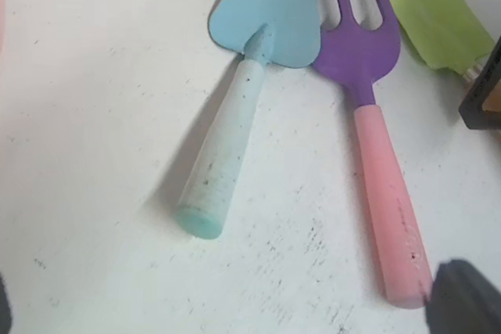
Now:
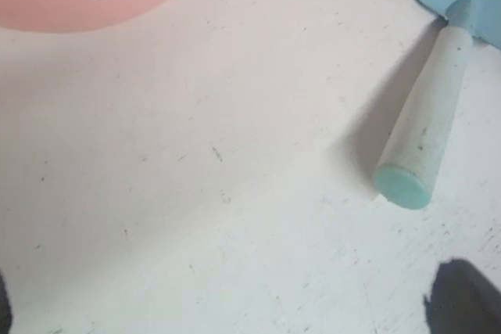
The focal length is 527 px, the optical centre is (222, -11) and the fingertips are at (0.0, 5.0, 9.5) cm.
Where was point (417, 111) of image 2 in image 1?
[207, 150]
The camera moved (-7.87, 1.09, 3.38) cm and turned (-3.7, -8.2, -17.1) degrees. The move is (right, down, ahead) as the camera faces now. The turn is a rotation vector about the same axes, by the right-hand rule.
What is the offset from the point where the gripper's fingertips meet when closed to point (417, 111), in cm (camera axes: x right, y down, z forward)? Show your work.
In image 1: (207, 150)
Lens distortion: small
With the camera's turn undone = (207, 150) rotated by (3.7, 8.2, 17.1) degrees = (240, 114)
Parallax in x = 240 - 417 = -177 px
Pixels from centre = 240 - 222 = 18 px
Depth = (focal length · move right - pixels from centre · move ahead) / parallax = (527 · (-7.87) - 18 · 3.38) / (-177) = (-4147.49 - 60.84) / (-177) = -4208.33 / (-177) = 23.8 cm
Right of the camera ≈ 8.8 cm
Down from the camera ≈ 5.2 cm
Offset = (right, down, depth) - fingertips = (8.8, 5.2, 23.8) - (0.0, 5.0, 9.5) = (8.8, 0.2, 14.3) cm
Would the fingertips close on that exact spot? no
